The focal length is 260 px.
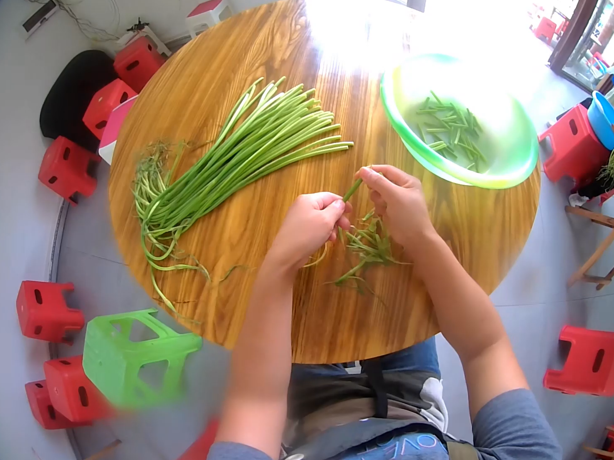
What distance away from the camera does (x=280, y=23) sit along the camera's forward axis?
0.576 m

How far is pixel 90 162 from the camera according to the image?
1.225 meters

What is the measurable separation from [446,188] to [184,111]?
1.886 feet

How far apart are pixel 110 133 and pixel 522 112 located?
4.847 feet

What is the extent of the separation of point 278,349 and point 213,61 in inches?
27.29

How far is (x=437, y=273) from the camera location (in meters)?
0.291

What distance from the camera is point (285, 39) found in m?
0.544

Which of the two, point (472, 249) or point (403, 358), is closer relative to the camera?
point (472, 249)

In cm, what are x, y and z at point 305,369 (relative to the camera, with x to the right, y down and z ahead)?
(-0.5, 30.5, 50.1)

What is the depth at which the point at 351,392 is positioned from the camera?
43.1cm

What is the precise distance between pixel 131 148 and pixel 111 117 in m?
0.770

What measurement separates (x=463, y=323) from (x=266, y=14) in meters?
0.953

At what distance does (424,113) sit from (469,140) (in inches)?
4.02

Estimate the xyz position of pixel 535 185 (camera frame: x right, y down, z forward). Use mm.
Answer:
(464, -91, 359)

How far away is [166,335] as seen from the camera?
0.831 m

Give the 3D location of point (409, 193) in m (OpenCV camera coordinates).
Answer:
(0.125, -0.045, 0.294)

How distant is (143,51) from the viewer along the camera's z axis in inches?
47.52

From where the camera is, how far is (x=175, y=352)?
2.753 ft

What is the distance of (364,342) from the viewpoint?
334 mm
